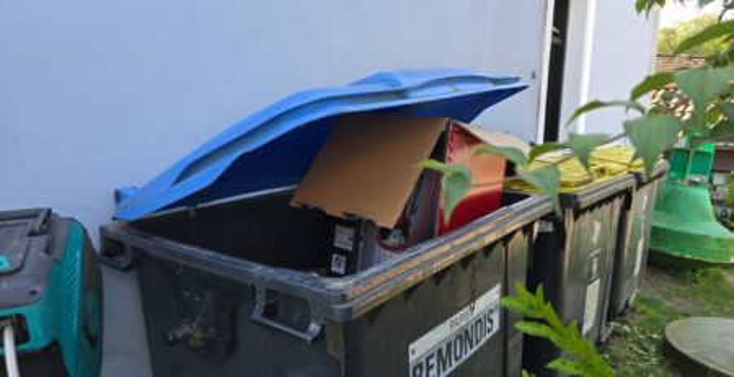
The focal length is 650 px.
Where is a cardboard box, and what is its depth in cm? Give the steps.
Pixel: (395, 183)
Opposite edges: (292, 204), (524, 144)
Size in pixels = sqrt((524 - 292)^2 + (204 - 144)^2) = 240 px
Actual size ≈ 73.7 cm
Distance = focal length * actual size / size in pixels = 650 * 73.7 / 240 = 199.6 cm
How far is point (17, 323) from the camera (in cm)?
136.0
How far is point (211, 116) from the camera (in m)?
2.20
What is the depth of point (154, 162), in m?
2.07
